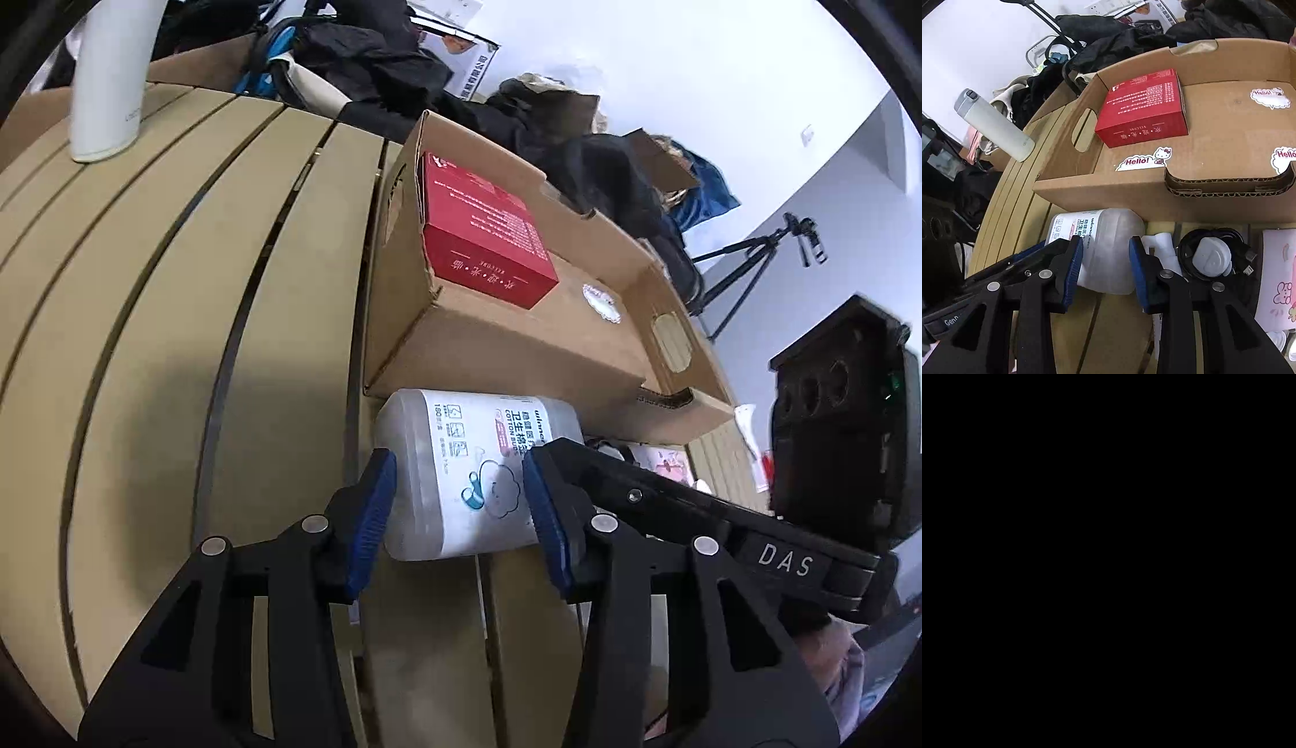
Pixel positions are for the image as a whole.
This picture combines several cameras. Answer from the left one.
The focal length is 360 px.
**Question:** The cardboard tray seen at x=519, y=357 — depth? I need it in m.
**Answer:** The cardboard tray seen at x=519, y=357 sits about 0.131 m away.

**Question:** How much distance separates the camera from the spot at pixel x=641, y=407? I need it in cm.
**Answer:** It's about 18.7 cm away.

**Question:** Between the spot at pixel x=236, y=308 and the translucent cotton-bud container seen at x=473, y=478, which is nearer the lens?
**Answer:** Going with the translucent cotton-bud container seen at x=473, y=478.

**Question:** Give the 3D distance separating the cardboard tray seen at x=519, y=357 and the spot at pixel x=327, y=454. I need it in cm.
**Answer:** Close to 8.4 cm.

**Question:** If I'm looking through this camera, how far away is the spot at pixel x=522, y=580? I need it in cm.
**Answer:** Approximately 14.4 cm.

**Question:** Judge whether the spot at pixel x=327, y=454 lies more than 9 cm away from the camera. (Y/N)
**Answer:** Y

